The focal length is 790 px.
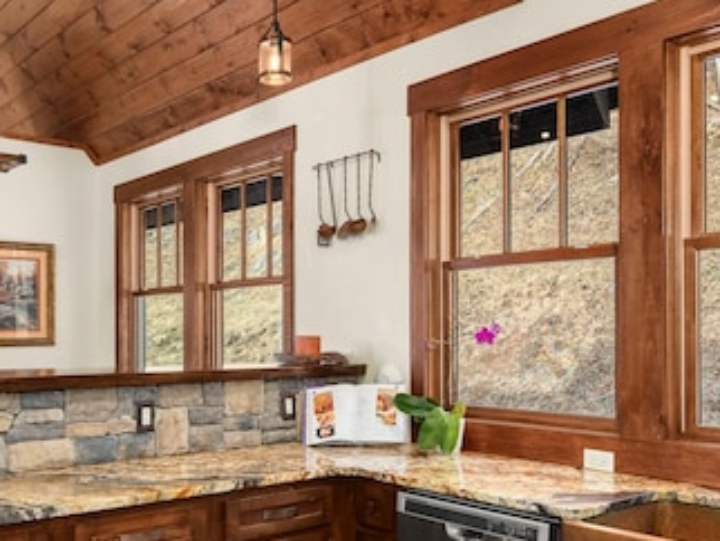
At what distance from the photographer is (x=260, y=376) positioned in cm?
335

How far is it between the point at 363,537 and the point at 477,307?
3.86 ft

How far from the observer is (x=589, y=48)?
3.13 m

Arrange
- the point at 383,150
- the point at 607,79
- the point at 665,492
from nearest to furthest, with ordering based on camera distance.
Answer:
the point at 665,492 → the point at 607,79 → the point at 383,150

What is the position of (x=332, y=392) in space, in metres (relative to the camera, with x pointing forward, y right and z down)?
(3.45, -0.13, 0.54)

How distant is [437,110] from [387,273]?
2.47 feet

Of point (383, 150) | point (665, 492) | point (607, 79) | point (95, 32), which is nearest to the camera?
point (665, 492)

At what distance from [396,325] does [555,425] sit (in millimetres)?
887

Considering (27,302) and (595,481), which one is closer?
(595,481)

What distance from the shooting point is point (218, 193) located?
5032 millimetres

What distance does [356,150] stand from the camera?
397 centimetres

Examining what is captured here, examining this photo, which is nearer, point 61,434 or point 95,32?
point 61,434

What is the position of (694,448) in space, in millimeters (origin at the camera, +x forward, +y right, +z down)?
(2729, 1095, 598)

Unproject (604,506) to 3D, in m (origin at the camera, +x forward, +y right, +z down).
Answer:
(2.35, 0.71, 0.69)

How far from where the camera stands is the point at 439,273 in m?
3.62

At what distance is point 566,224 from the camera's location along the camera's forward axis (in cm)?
325

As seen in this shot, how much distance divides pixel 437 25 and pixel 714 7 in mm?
1165

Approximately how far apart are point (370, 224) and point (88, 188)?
312 cm

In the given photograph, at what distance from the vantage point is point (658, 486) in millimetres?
2677

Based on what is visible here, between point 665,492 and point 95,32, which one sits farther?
point 95,32

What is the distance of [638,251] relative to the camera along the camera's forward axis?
294 centimetres

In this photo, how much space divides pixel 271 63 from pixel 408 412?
1.52 metres

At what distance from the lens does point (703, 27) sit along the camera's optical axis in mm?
2853
